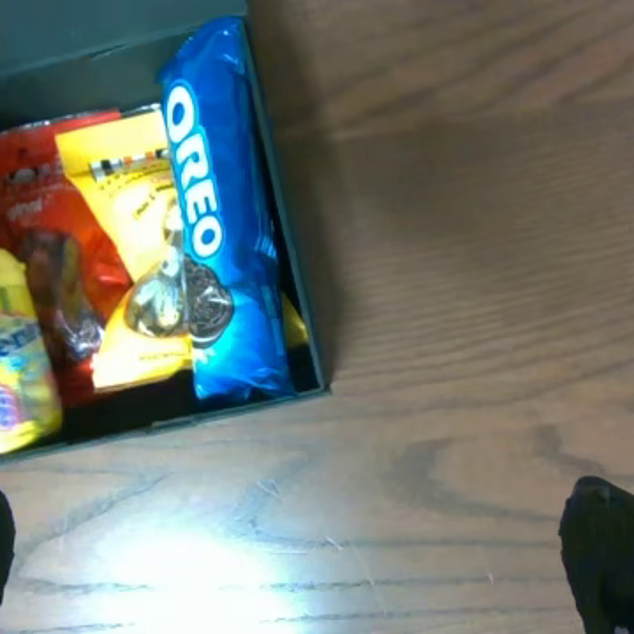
Relative to where the gripper currently aims, the container at <27, 62> lies 123mm to the left and 68mm up.
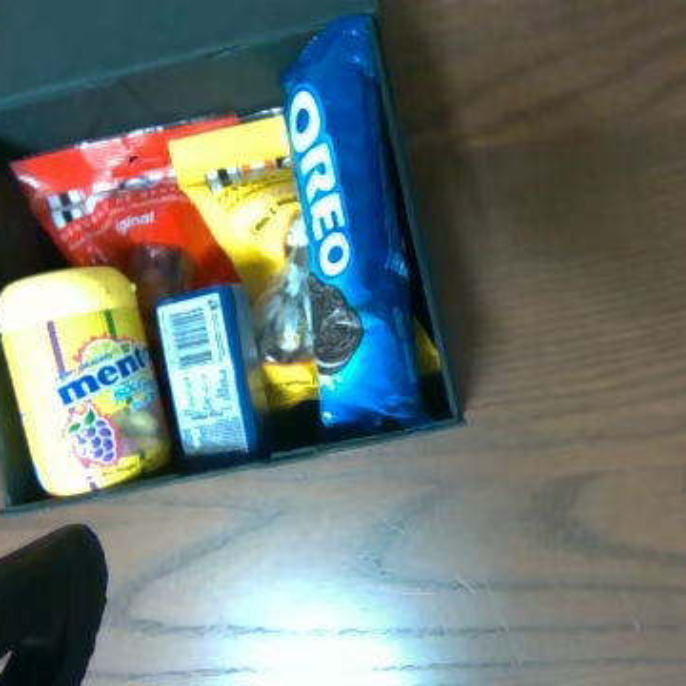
Relative to where the gripper currently aims, the blue Oreo pack lies 17mm to the left and 2mm up.
